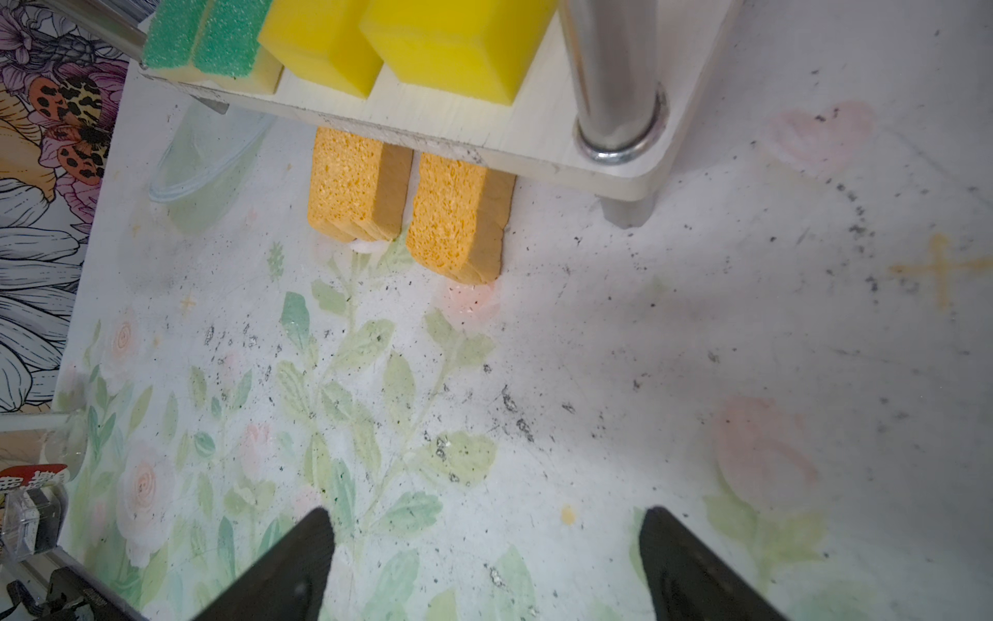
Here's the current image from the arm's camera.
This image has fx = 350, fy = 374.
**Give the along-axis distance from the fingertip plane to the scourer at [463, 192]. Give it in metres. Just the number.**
0.140

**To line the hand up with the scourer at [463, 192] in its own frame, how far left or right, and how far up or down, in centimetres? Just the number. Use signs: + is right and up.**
-1.1, 6.4

